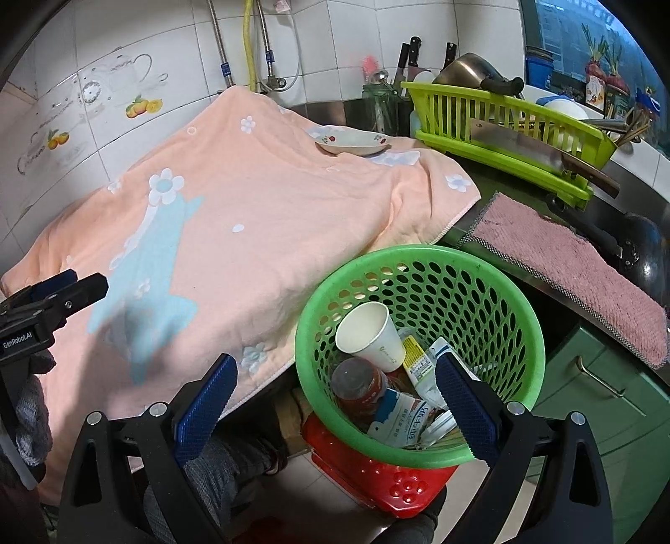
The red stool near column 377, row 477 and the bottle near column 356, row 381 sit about 22.1 cm from each other.
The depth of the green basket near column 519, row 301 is 24.5 cm.
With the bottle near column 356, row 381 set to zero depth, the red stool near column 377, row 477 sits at 5.5 cm.
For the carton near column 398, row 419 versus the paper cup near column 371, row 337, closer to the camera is the carton.
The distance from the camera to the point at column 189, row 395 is 7.6 cm.
